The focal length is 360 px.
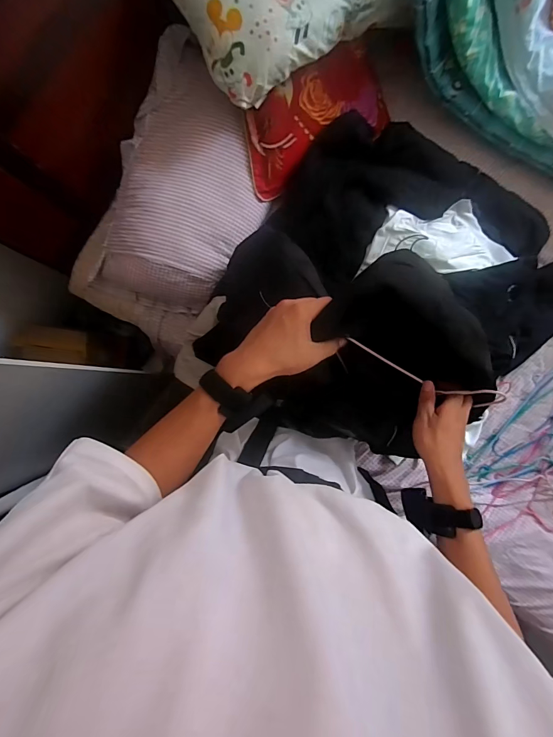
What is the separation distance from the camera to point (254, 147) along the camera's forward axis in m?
0.96

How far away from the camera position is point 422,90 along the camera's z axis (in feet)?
3.42

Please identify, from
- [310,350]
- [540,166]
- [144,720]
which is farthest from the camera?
[540,166]

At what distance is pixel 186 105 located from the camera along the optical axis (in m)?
0.98

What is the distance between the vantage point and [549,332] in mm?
1008

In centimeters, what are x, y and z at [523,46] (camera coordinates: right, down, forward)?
(59.1, -76.8, 87.3)

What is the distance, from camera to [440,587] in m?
0.31

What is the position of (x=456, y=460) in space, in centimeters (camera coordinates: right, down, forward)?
(23.0, 11.8, 46.2)

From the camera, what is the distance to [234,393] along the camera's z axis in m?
0.40

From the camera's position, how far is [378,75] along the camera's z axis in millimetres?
1037

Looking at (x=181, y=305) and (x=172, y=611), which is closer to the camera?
(x=172, y=611)

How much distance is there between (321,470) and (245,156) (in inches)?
34.12

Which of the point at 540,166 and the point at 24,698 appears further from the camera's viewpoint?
the point at 540,166

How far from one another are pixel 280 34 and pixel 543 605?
1.59 m

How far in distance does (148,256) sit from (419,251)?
68.8 centimetres

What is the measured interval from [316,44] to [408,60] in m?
0.34

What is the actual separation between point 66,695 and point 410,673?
203mm

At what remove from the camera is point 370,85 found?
105.2 centimetres

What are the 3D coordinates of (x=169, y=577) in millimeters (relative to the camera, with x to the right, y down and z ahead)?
(-67, 130, 224)

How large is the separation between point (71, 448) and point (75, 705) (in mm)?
240

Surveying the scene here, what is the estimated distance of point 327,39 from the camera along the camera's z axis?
84.6 centimetres

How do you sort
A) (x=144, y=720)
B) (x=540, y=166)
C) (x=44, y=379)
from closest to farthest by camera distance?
(x=144, y=720) < (x=44, y=379) < (x=540, y=166)

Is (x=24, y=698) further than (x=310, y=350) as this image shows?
No
